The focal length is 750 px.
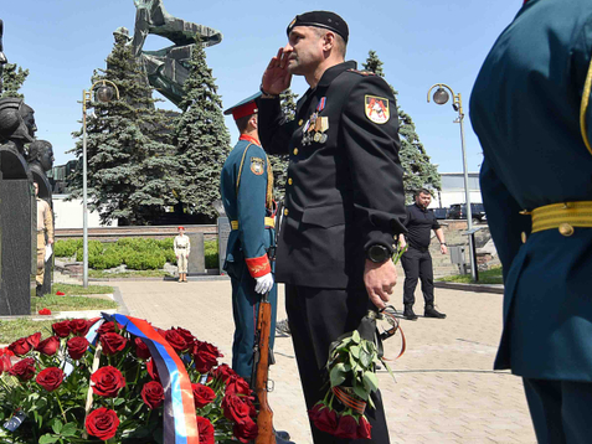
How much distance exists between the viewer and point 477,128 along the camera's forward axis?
7.71ft

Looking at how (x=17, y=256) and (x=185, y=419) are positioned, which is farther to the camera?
(x=17, y=256)

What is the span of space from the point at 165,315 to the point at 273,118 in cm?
974

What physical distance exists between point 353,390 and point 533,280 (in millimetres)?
1205

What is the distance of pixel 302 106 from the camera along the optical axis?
3734 mm

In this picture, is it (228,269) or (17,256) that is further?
(17,256)

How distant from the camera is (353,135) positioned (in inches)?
130

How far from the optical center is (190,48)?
41.1 metres

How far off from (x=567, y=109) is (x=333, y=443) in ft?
6.39

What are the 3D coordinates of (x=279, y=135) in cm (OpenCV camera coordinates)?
(-11, -48, 414)

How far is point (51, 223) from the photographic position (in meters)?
17.0

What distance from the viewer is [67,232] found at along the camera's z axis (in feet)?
116

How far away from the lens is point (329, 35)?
371 centimetres

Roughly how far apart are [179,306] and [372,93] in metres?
12.3

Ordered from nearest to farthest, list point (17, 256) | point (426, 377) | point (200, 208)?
point (426, 377)
point (17, 256)
point (200, 208)

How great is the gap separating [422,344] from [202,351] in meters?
7.12

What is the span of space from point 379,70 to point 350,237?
42.2 meters

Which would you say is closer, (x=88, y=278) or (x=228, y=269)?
(x=228, y=269)

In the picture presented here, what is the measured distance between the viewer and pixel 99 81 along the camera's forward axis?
35528 mm

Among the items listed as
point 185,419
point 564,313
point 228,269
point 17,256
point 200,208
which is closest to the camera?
point 564,313

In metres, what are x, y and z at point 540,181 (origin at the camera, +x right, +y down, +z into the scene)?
(0.61, -0.11, 2.06)

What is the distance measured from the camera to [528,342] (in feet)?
6.67

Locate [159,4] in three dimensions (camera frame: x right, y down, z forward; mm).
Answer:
(-7897, -12564, 41585)
